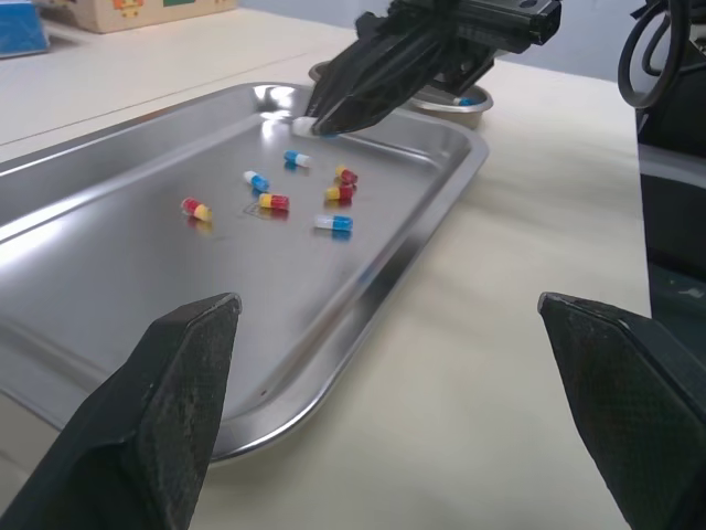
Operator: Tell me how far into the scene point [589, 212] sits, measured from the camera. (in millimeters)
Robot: 291 mm.
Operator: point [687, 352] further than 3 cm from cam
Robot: Yes.
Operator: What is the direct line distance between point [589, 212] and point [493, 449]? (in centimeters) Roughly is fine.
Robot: 21 cm.
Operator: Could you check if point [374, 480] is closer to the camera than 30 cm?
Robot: Yes.
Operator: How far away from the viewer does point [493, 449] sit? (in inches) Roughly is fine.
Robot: 6 in.
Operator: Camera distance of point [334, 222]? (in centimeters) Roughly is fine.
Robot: 24 cm.
